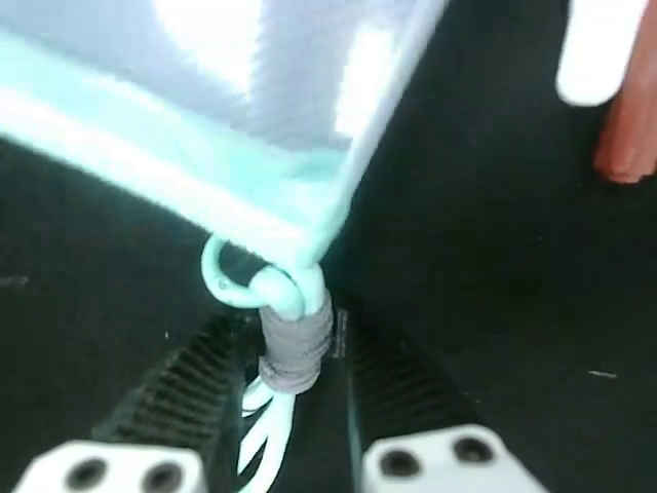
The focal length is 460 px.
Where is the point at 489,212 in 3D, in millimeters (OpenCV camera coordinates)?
(40, -7, 113)

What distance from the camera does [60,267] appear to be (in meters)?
0.13

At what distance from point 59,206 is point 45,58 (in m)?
0.04

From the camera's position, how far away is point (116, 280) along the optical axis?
127 millimetres

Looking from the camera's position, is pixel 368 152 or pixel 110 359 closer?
pixel 368 152

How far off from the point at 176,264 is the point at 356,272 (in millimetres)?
48

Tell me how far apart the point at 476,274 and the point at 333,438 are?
0.07 m

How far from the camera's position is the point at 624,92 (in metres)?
0.10

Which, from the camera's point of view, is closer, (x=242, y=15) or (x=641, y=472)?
(x=242, y=15)

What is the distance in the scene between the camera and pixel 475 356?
0.437 feet

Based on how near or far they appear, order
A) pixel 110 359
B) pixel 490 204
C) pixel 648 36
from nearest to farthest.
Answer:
pixel 648 36, pixel 490 204, pixel 110 359

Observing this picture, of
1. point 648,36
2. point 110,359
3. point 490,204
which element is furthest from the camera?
point 110,359

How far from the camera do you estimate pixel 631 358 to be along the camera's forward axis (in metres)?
0.13

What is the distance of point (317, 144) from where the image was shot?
103mm

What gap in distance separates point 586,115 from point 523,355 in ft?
0.22

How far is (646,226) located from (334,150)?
0.08 m

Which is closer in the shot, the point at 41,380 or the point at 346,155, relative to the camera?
the point at 346,155

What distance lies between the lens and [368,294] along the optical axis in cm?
12.5

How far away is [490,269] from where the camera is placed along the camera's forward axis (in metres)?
0.12

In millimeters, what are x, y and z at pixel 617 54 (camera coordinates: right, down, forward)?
(60, -37, 94)

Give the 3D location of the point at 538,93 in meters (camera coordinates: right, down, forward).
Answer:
(0.046, -0.031, 0.100)

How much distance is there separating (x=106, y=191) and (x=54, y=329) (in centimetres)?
4.9

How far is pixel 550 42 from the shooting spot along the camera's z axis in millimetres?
95
